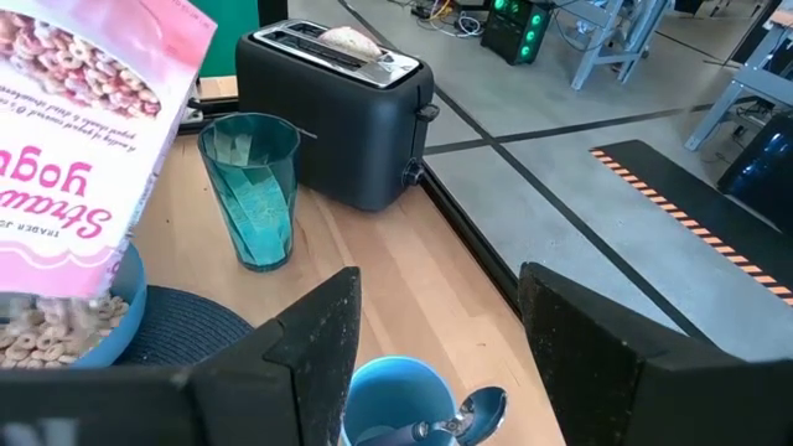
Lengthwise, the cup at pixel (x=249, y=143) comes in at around 0.161 m.
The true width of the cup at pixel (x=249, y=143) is 0.074 m.
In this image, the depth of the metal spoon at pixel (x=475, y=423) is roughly 0.233 m.
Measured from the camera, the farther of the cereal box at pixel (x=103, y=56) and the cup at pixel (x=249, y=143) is the cup.
